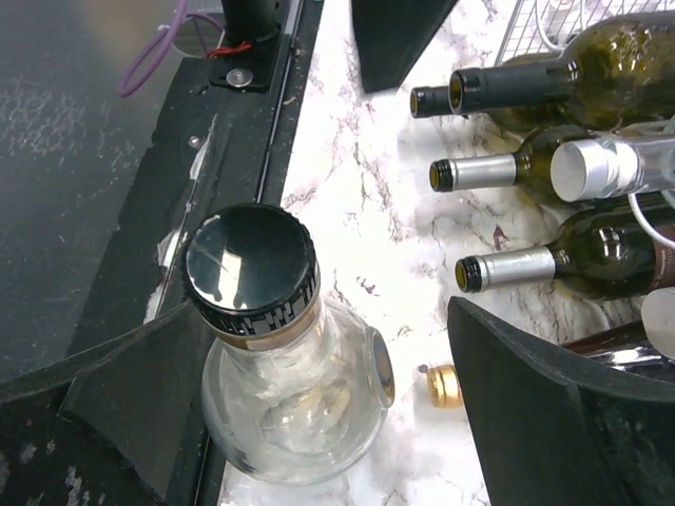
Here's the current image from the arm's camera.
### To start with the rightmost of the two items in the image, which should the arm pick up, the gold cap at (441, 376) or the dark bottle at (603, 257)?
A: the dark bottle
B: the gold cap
A: the dark bottle

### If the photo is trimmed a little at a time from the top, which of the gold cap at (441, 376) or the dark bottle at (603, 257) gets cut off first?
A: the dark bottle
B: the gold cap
A: the dark bottle

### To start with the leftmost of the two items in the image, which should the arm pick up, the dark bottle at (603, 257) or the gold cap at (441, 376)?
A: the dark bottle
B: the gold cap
B: the gold cap

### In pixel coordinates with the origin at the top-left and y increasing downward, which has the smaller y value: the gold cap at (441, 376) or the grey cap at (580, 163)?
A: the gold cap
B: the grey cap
B: the grey cap

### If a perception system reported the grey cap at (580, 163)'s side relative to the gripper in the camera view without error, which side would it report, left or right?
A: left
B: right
B: right

